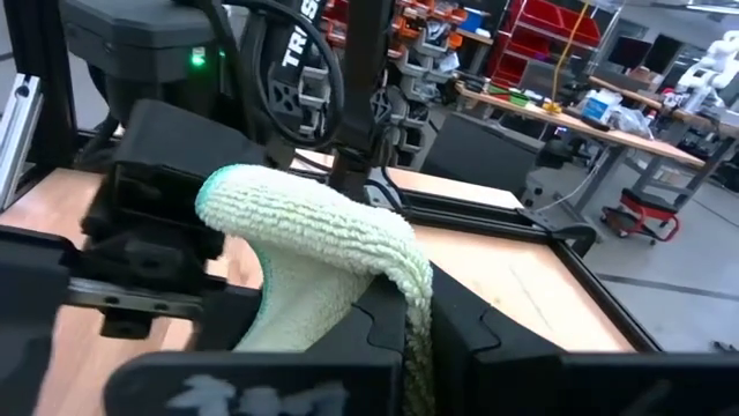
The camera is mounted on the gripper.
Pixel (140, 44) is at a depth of 171 millimeters.
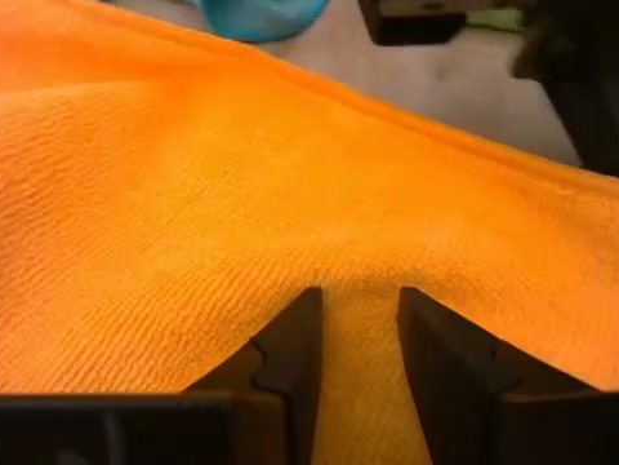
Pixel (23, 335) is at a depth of 103 millimeters.
